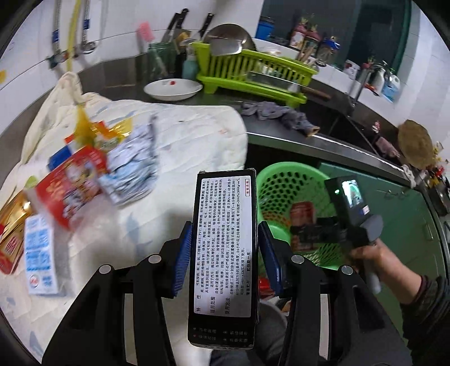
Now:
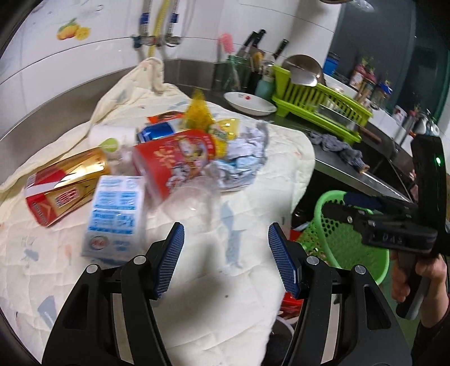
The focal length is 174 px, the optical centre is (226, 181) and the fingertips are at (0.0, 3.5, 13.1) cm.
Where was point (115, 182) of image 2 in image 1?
[34, 222]
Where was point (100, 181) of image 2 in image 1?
[26, 224]
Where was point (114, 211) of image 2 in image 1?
[37, 251]
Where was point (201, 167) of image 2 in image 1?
[95, 186]
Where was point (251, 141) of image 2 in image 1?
[128, 146]
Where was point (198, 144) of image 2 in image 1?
[85, 164]
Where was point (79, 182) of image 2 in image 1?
[14, 230]
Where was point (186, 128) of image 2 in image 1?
[79, 148]
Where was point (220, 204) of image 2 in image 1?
[123, 218]
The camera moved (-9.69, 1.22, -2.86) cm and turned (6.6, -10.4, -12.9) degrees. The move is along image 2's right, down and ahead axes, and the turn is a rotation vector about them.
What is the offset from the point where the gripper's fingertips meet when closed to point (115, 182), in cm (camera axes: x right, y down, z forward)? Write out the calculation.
Match in image 1: (34, 222)
Lens distortion: too large to triangulate
Depth by eye ≈ 17.6 cm
Right of the camera ≈ -13.2 cm
Down from the camera ≈ 0.1 cm
Offset = (right, down, depth) - fingertips = (-13.2, 0.1, 17.6) - (0.0, 3.5, 13.1) = (-13.2, -3.4, 4.5) cm
Between the fingers? no
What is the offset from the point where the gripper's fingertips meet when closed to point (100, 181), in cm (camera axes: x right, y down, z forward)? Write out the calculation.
Match in image 1: (26, 224)
Lens distortion: too large to triangulate
Depth by eye ≈ 17.2 cm
Right of the camera ≈ -15.5 cm
Down from the camera ≈ 0.0 cm
Offset = (right, down, depth) - fingertips = (-15.5, 0.0, 17.2) - (0.0, 3.5, 13.1) = (-15.5, -3.5, 4.1) cm
Between the fingers? no
